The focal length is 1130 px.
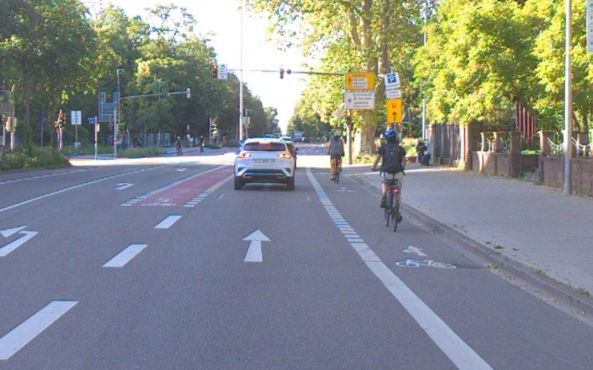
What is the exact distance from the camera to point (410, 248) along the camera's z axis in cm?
1693

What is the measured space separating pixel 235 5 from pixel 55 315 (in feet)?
201

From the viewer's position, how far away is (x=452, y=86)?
44.2 m

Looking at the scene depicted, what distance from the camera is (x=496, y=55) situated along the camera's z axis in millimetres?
40590

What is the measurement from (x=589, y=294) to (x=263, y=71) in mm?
59329

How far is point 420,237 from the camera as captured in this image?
18.8 meters

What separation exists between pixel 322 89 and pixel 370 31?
7566 mm

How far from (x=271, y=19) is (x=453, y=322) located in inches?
2461

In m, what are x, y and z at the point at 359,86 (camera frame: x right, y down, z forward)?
(3.85, -5.81, 69.49)

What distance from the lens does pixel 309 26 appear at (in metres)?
66.5

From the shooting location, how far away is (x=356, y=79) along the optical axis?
69422mm

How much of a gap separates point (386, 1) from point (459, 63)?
30.4 meters

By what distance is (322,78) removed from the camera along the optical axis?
73303 mm

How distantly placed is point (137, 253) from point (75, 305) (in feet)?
16.0

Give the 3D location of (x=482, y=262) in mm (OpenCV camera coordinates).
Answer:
(2539, 1005, 15582)

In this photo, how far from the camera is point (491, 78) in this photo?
132 feet

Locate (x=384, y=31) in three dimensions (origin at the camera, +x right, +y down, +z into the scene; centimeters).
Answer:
(556, -929, 7135)

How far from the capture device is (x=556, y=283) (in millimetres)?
12526
